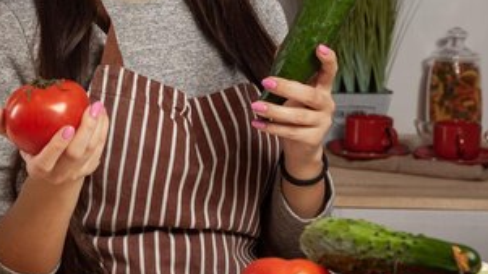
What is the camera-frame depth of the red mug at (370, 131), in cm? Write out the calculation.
Opposite edges: (342, 137), (398, 137)
True span across the view ~ 11.3 cm
Span in the image = 398 - 342 = 56 px
Focal length ~ 1340 px
Depth = focal length * true span / span in the image = 1340 * 11.3 / 56 = 270.4 cm
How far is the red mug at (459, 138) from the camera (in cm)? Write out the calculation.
Opposite edges: (431, 141), (481, 141)
True span across the view ~ 9.9 cm
Span in the image = 481 - 431 = 50 px
Depth = focal length * true span / span in the image = 1340 * 9.9 / 50 = 265.3 cm
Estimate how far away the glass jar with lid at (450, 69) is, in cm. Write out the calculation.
Opposite edges: (455, 27), (455, 120)
True span across the view ~ 21.1 cm
Span in the image = 120 - 27 = 93 px
Depth = focal length * true span / span in the image = 1340 * 21.1 / 93 = 304.0 cm
